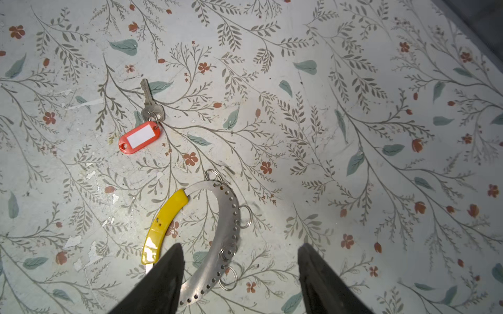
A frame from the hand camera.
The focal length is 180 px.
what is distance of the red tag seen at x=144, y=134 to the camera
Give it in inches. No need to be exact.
8 in
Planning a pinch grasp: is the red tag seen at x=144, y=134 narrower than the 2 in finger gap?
Yes
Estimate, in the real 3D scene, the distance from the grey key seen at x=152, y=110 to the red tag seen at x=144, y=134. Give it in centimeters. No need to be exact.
3 cm
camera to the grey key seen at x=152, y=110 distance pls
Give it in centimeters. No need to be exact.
21 cm
